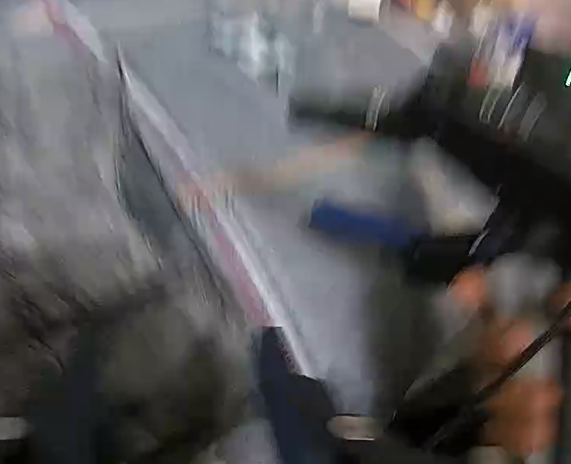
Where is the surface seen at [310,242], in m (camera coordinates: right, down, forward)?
(0.015, 0.006, 0.287)

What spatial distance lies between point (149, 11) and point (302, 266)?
0.27m

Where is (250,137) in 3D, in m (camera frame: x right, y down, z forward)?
(-0.022, -0.064, 0.315)

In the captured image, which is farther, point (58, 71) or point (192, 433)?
point (58, 71)

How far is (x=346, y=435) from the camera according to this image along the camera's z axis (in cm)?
8.5

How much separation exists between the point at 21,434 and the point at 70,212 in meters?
0.15

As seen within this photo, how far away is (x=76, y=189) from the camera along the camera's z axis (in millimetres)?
221

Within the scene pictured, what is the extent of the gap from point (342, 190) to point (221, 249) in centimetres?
11.3

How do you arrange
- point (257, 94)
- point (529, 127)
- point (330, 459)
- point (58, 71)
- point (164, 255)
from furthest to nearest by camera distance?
point (257, 94)
point (58, 71)
point (164, 255)
point (529, 127)
point (330, 459)

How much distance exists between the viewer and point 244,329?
232 millimetres

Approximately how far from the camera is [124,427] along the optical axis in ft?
0.58

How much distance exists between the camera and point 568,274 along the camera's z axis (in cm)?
18.7

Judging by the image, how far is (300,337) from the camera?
244 millimetres

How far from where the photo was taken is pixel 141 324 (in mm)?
206

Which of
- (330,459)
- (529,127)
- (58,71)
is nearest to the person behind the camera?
(330,459)

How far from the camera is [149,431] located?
0.18 m

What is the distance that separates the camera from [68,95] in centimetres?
25.8

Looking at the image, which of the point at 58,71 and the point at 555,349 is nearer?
the point at 555,349

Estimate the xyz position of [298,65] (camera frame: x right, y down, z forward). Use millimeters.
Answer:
(16, -147, 405)

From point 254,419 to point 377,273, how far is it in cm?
13.3

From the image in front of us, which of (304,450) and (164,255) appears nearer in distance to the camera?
(304,450)

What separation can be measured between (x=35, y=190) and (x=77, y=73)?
111 mm

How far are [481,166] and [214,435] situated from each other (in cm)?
16.5
